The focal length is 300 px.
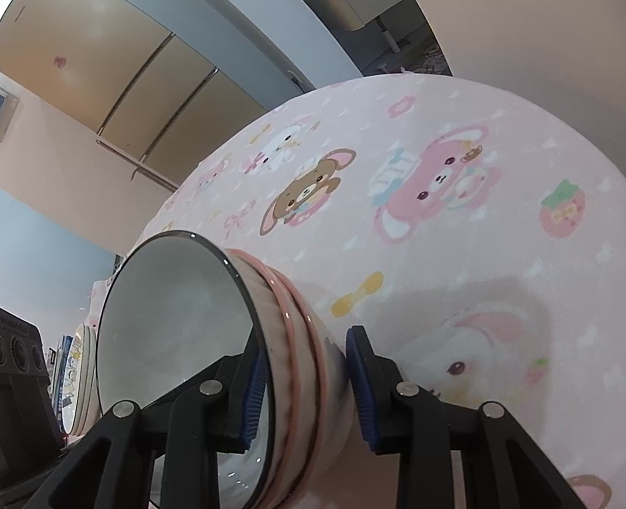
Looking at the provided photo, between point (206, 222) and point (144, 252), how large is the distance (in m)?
0.205

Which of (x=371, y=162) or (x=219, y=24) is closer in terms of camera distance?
(x=371, y=162)

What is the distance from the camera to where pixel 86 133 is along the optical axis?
48.03 inches

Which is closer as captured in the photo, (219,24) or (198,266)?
(198,266)

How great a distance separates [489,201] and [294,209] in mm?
145

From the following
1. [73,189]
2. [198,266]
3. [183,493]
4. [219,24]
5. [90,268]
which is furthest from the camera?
[90,268]

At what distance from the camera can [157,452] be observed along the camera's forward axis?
2.33 inches

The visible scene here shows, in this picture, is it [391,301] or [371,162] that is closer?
[391,301]

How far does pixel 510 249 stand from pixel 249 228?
0.680 feet

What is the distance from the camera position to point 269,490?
0.222 ft

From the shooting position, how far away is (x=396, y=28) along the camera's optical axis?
1.474 m

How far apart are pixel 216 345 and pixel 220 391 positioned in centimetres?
7.3

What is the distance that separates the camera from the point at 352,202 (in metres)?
0.195

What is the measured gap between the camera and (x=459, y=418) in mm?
68

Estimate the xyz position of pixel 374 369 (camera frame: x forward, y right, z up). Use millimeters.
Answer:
(88, 20, -37)

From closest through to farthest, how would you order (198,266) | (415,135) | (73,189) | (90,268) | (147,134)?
(198,266) → (415,135) → (147,134) → (73,189) → (90,268)

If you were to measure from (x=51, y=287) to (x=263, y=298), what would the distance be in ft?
11.164

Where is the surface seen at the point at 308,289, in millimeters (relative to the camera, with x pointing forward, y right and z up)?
(185, -3, -22)

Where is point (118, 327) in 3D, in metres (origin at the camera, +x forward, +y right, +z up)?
(0.126, -0.101, -0.038)

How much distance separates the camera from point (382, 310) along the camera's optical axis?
0.148 metres

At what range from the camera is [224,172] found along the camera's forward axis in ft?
1.168

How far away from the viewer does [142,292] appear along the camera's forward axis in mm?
130

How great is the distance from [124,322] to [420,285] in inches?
6.05
